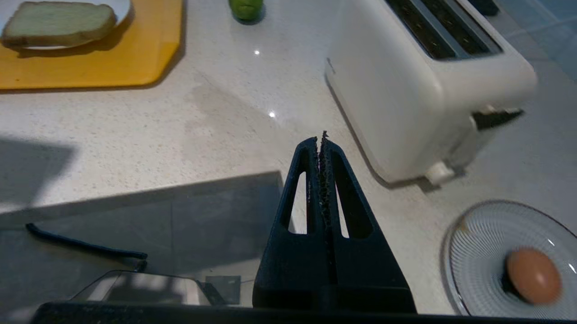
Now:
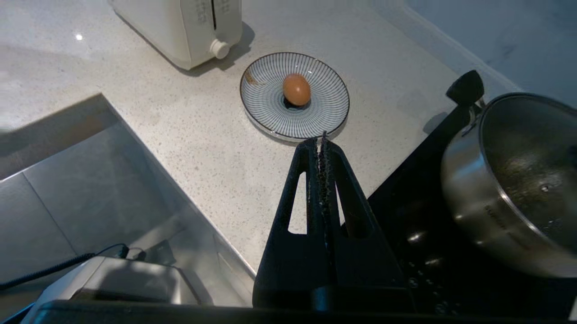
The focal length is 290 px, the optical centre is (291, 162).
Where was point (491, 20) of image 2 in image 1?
out of view
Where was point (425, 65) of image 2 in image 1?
hidden
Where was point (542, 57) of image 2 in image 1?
out of view
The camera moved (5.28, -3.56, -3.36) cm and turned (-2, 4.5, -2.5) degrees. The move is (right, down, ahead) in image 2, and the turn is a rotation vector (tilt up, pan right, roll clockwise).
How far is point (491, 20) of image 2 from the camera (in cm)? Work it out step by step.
Match in image 1: out of view, so can't triangulate
Depth ~ 54.4 cm
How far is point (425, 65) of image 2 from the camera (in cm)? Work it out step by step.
Match in image 1: hidden, so can't triangulate
Depth ~ 62.3 cm
